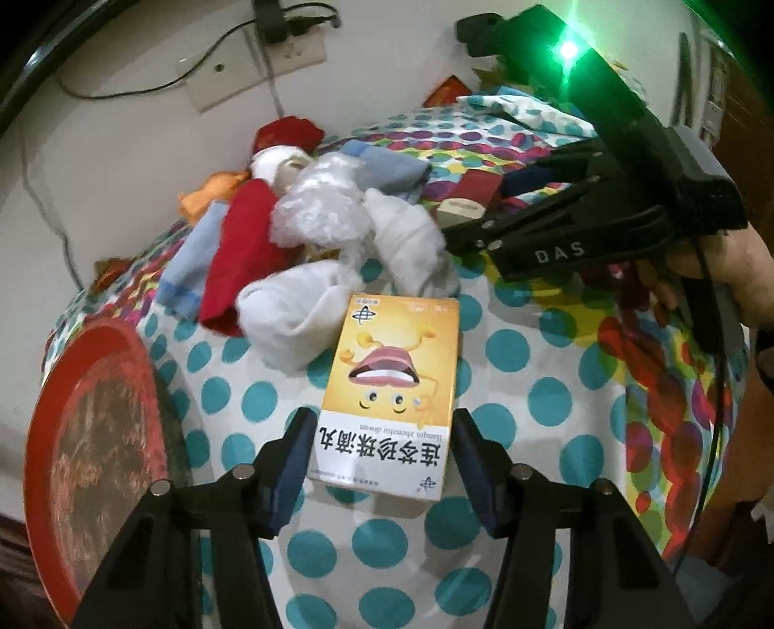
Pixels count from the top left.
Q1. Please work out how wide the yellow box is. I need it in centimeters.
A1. About 5.0 cm

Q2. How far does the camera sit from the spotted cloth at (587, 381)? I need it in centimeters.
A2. About 12.2 cm

